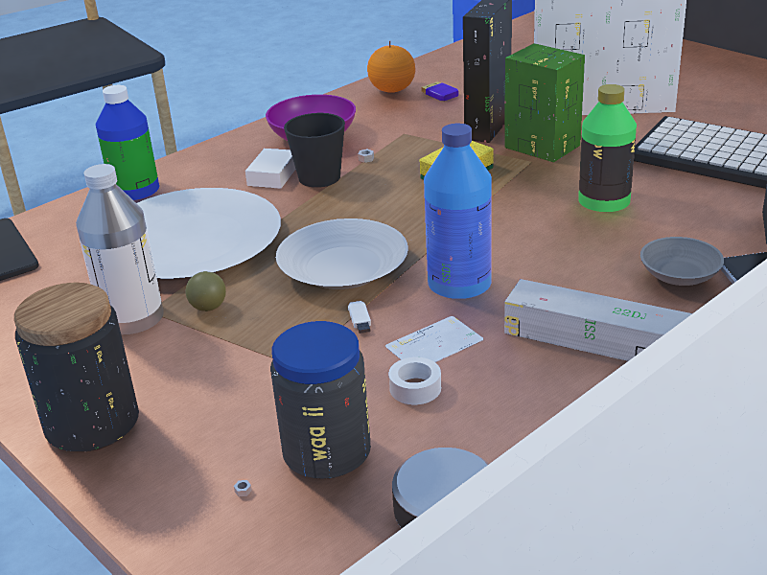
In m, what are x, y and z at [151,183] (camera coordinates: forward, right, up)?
(1.362, -0.304, 0.136)

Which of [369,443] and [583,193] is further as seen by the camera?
[583,193]

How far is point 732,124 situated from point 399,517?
2.899ft

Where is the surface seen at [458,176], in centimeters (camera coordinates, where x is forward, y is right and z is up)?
(105.1, 7.6, 11.2)

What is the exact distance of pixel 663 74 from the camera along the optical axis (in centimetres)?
146.8

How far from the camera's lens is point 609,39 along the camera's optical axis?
144.4 cm

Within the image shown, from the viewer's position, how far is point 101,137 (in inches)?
52.00

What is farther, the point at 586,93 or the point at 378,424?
the point at 586,93

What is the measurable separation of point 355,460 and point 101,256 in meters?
0.351

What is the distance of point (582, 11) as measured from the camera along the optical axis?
56.08 inches

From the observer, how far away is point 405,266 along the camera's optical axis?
1.179 m

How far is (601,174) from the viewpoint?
4.060 ft

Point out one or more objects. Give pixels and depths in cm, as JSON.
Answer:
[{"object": "plate", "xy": [341, 253], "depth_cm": 120.4}, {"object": "plug", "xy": [360, 316], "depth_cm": 108.7}]

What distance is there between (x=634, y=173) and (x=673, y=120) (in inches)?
5.74

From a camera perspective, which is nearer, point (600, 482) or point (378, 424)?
point (600, 482)

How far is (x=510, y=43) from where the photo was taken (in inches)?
57.06

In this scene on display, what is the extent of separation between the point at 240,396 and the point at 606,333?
0.357 metres

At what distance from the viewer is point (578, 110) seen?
138.7cm
